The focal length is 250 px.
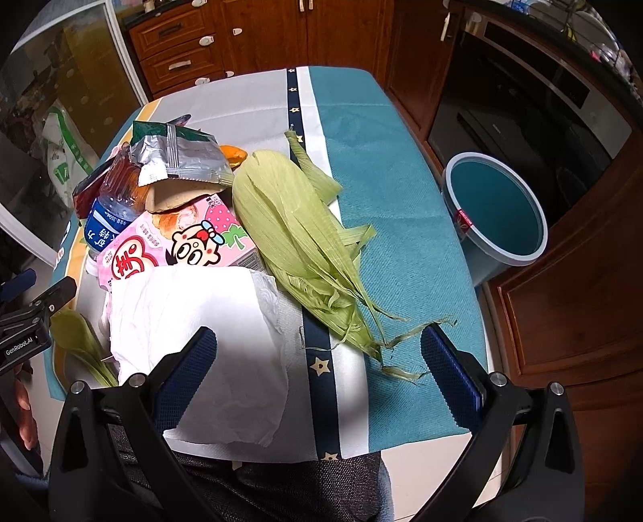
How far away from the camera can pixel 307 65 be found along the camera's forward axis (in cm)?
92.8

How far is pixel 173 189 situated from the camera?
18.7 centimetres

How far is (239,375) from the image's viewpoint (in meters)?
0.13

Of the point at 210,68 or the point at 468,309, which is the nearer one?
the point at 468,309

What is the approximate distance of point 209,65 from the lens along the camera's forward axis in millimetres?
818

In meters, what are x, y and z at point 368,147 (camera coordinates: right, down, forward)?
(0.064, -0.144, 0.293)

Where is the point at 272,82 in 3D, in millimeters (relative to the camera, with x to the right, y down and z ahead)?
(-91, -347, 391)

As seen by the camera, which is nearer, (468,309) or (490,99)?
(468,309)

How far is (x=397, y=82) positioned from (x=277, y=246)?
1.19 m

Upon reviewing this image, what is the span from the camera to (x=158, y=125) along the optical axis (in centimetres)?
18.8

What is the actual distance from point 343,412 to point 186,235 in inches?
7.63

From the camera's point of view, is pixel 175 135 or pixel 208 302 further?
pixel 175 135

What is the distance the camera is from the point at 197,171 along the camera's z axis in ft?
0.60

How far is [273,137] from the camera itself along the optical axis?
30.5 centimetres

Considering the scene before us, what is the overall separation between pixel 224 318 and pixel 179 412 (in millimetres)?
77

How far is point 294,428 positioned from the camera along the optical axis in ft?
0.54

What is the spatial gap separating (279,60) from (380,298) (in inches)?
47.51

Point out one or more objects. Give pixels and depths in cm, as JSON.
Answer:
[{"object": "bin", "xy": [496, 213], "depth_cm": 43.6}, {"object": "teal cloth", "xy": [386, 193], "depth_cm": 26.0}, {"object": "white paper towel", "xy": [236, 340], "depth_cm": 13.8}]
